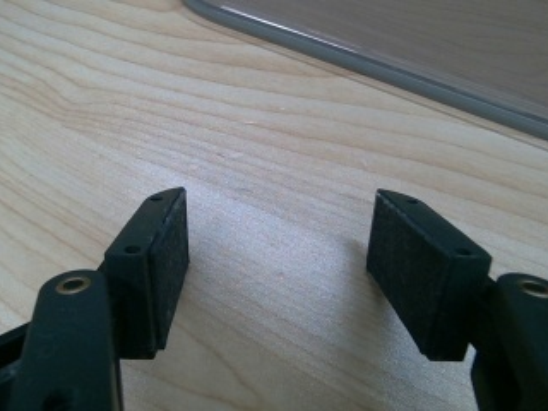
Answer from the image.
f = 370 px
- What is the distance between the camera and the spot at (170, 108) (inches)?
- 5 in
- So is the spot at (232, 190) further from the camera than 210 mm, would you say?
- No
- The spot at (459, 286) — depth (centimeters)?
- 7 cm
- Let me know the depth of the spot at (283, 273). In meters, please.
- 0.11 m
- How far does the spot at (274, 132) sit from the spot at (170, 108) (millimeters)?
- 39 mm
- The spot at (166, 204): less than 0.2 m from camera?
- Yes
